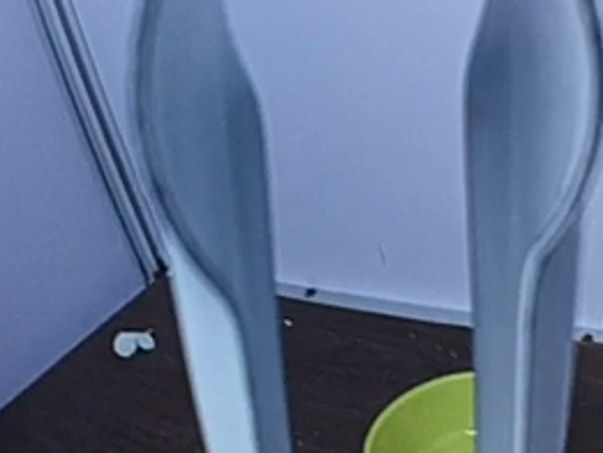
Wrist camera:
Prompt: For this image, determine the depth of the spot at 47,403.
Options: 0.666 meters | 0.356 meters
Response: 0.666 meters

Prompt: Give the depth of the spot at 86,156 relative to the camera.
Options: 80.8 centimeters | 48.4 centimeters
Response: 80.8 centimeters

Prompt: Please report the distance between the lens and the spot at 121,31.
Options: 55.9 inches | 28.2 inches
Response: 28.2 inches

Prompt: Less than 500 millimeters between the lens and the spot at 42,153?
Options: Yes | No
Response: No

